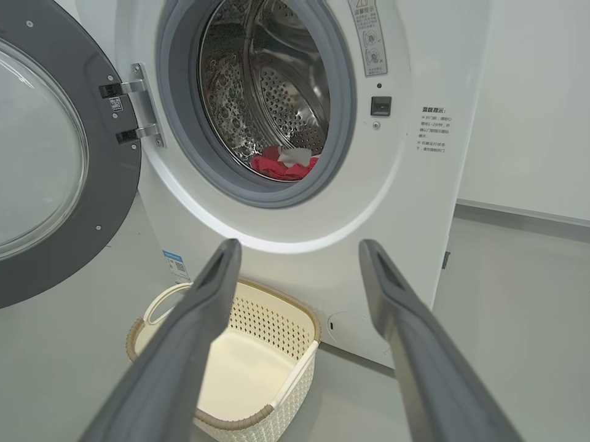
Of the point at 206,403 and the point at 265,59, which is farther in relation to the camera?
the point at 265,59

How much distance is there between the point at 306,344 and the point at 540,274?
2.117ft

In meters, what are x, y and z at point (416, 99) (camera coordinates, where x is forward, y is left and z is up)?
(0.320, -0.124, 0.125)

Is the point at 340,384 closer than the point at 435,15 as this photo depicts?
No

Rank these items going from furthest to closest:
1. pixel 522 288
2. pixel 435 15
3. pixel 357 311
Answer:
pixel 522 288, pixel 357 311, pixel 435 15

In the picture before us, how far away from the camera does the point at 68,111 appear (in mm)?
419

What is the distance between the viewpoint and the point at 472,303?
68.1 centimetres

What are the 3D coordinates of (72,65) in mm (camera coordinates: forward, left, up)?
(418, 310, 217)

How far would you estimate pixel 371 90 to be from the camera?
35.1cm

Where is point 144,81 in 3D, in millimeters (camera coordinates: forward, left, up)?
(501, 248, 229)

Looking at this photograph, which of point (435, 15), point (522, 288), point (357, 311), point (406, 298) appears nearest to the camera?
point (406, 298)

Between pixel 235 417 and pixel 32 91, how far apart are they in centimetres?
55.8

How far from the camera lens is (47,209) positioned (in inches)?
16.52

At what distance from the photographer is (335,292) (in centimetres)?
49.3

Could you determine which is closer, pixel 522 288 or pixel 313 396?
pixel 313 396

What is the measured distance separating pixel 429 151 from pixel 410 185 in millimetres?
42

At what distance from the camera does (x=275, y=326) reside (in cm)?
56.0

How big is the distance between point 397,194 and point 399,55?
0.485 ft

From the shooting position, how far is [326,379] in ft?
1.763

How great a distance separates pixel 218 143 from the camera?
579 mm

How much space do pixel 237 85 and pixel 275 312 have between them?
582mm

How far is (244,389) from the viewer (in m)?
0.518

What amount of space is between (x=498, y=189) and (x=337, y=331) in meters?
0.667
